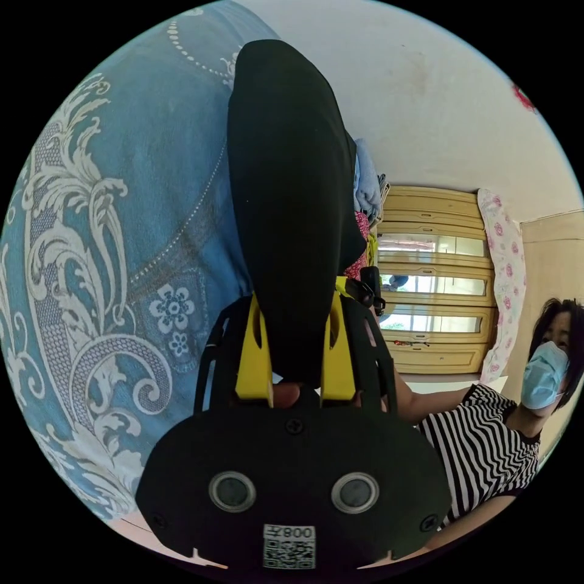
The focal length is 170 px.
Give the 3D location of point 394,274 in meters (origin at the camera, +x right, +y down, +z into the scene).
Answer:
(1.028, -0.229, 1.564)

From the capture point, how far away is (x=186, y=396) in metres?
0.120

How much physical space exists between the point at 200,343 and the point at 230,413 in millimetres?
106

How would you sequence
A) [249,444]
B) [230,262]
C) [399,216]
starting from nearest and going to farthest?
1. [249,444]
2. [230,262]
3. [399,216]

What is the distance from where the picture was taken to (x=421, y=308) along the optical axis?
1.503m

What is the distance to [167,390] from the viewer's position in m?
0.103

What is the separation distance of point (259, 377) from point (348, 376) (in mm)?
38

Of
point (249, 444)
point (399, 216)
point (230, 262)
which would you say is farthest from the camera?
point (399, 216)

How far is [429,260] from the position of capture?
4.528 feet

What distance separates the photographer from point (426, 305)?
147.4 cm

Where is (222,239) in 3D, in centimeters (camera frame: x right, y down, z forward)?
(-6.9, -5.6, 15.1)

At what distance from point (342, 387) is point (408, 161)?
174.8 cm

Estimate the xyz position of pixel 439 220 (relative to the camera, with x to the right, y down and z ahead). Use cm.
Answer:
(145.9, -76.7, 123.0)

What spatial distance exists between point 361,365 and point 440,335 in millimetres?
2152

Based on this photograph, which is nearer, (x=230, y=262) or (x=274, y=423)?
(x=274, y=423)

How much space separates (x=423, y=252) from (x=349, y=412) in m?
1.917

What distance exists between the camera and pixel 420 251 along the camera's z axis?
1.402 m

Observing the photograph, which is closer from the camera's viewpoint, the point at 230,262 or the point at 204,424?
the point at 204,424

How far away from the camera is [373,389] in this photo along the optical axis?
0.062 m

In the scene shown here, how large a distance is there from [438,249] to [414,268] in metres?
0.343

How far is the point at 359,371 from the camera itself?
0.225 ft

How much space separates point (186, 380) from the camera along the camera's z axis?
0.397ft
